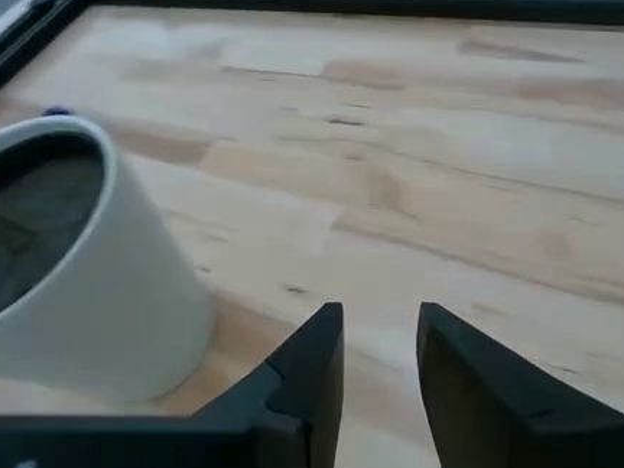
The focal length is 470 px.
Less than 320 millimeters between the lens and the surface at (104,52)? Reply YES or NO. NO
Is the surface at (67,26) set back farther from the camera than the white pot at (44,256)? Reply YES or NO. YES
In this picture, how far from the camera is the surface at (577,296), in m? Close to 0.256 meters.
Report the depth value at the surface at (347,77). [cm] It's roughly 43.0 centimeters from the lens.
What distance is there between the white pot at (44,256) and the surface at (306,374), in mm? roughly 198 millimeters
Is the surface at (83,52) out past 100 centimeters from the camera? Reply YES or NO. NO
